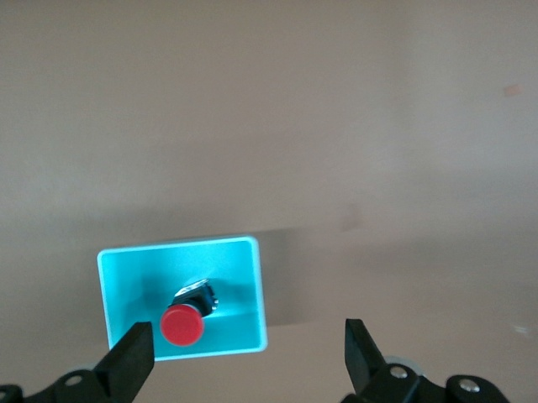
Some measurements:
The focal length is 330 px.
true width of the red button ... 37 mm
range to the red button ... 288 mm
